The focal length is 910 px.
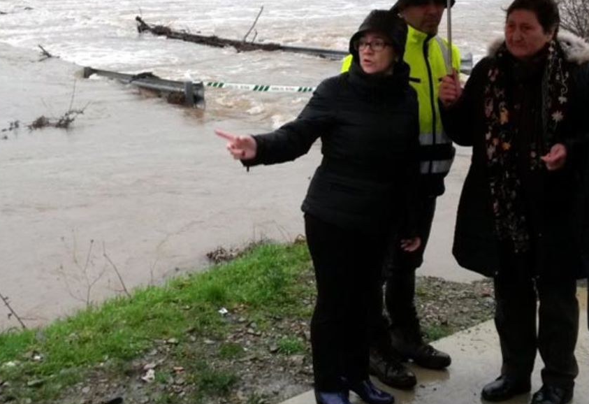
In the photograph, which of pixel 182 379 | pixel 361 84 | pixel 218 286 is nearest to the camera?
pixel 361 84

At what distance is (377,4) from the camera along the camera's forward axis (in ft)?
139

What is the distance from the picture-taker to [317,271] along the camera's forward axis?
3950 millimetres

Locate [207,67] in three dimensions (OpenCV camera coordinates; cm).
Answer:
(-244, -376, 2551)

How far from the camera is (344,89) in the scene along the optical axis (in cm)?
384

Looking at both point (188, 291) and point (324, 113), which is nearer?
point (324, 113)

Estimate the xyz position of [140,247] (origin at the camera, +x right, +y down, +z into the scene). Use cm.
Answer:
(-167, 50, 994)

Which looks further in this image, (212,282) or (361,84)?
(212,282)

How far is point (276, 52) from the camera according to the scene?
27.3m

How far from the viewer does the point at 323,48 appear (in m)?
26.9

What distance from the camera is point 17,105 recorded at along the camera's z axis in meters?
20.0

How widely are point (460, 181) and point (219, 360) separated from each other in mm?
8123

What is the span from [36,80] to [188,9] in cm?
2045

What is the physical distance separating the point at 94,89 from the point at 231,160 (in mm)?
8372

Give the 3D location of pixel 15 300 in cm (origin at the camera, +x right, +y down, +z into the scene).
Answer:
(-257, 91, 842)

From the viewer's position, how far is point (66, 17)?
40.4 meters

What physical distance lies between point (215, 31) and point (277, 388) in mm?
29970

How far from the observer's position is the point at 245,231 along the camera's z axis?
1055cm

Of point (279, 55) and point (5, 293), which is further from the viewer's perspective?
point (279, 55)

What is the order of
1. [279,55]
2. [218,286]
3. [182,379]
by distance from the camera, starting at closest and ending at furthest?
[182,379], [218,286], [279,55]

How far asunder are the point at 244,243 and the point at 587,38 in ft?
21.5

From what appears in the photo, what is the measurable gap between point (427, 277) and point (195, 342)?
2145 mm

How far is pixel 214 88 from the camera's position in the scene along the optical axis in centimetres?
2116
